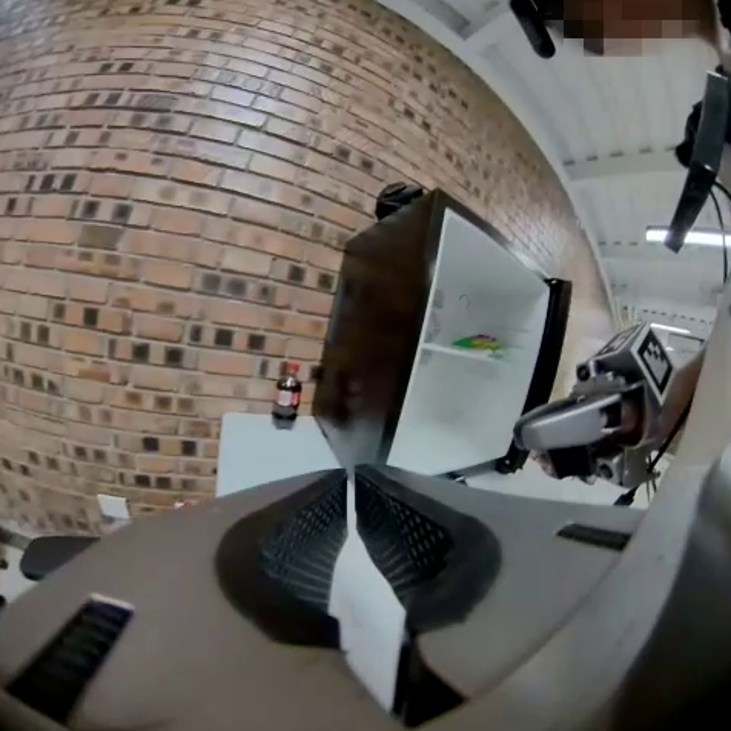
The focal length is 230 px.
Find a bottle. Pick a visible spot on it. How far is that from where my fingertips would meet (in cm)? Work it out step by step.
Where the fingertips would meet: pixel (360, 456), depth: about 11.0 cm
Bottle: pixel (287, 389), depth: about 48.9 cm
Forward = object depth - fingertip depth = 48.9 - 11.0 = 37.9 cm
Right of the fingertips: about -13.1 cm
Down from the fingertips: about 3.3 cm
Straight-line distance = sqrt(forward^2 + right^2 + down^2) = sqrt(37.9^2 + (-13.1)^2 + 3.3^2) = 40.2 cm
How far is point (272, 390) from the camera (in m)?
0.567
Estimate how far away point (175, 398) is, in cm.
46.7
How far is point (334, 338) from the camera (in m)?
0.541
